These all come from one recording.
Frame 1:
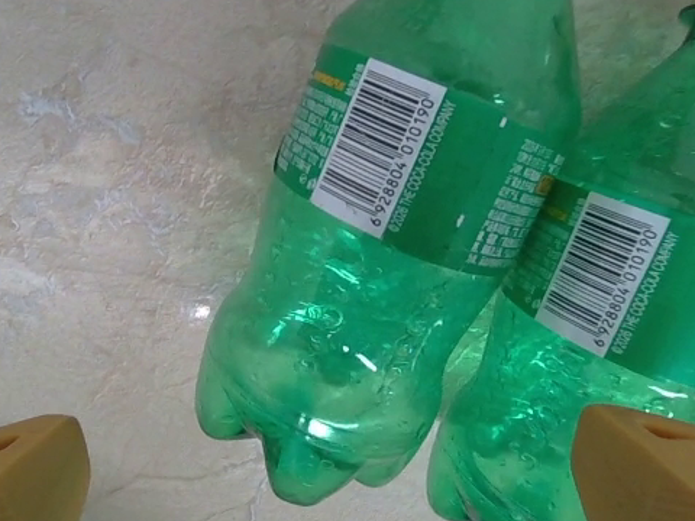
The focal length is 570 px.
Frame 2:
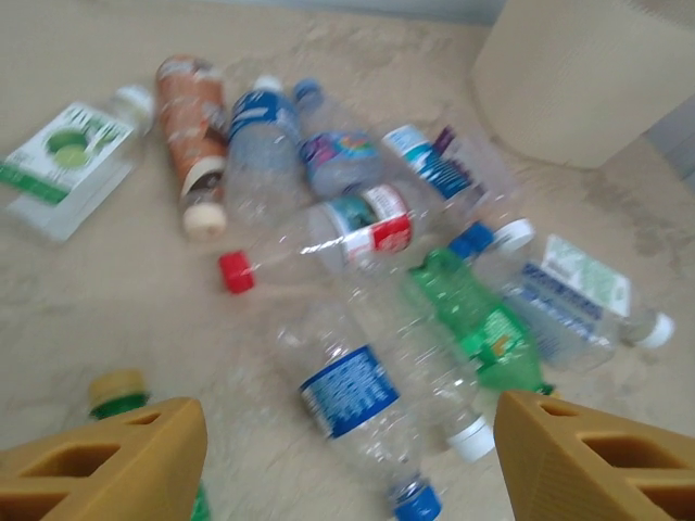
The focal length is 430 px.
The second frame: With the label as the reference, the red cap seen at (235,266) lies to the left in the picture.
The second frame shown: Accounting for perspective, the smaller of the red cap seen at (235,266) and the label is the red cap.
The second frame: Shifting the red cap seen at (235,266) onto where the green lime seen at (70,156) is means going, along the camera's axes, 12 centimeters to the left, 8 centimeters up and 0 centimeters forward.
